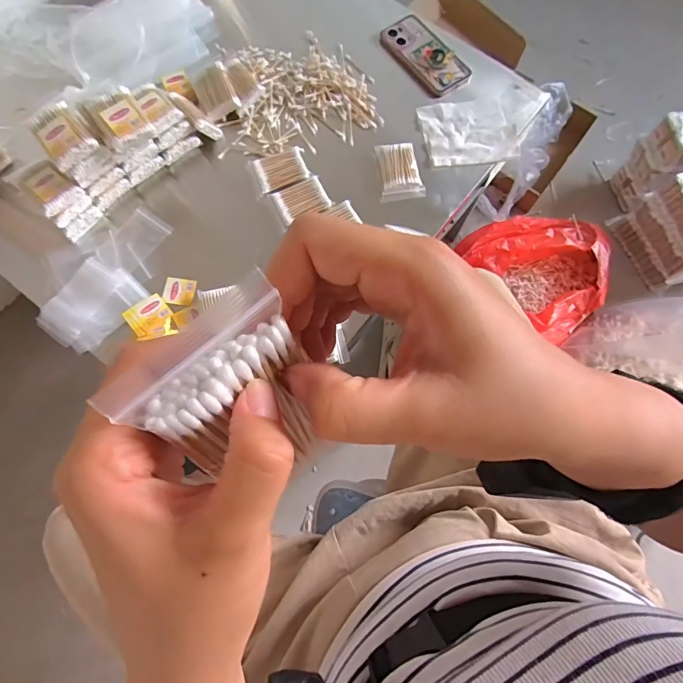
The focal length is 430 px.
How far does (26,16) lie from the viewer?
2.271 ft

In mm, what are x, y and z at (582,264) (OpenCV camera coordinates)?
(608, -194, 1093)

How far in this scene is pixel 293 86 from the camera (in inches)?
27.26

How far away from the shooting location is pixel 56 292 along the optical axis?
610mm

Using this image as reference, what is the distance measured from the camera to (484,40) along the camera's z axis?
115.4 centimetres

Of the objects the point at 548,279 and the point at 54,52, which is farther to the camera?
the point at 548,279

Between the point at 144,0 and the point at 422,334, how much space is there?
2.790 feet

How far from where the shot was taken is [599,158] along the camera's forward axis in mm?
1201

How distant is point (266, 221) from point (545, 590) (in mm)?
545

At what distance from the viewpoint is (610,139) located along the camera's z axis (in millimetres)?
1190

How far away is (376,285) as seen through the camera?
5.77 inches

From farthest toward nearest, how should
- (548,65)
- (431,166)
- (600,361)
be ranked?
(548,65), (600,361), (431,166)

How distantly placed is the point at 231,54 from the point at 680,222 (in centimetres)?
97.9

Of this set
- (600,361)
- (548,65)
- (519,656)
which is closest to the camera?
(519,656)

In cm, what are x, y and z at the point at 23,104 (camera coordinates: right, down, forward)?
(-50.4, -37.6, 68.7)

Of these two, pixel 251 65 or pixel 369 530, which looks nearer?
pixel 369 530

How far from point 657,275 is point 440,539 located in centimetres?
102.2

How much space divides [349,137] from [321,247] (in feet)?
2.012

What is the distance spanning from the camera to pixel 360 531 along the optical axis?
453 mm

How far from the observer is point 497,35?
1.133m

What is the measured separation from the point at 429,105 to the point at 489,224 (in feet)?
1.381

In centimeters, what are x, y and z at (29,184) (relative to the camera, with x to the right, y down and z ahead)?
(-41.1, -20.7, 57.0)

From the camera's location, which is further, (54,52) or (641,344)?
(641,344)
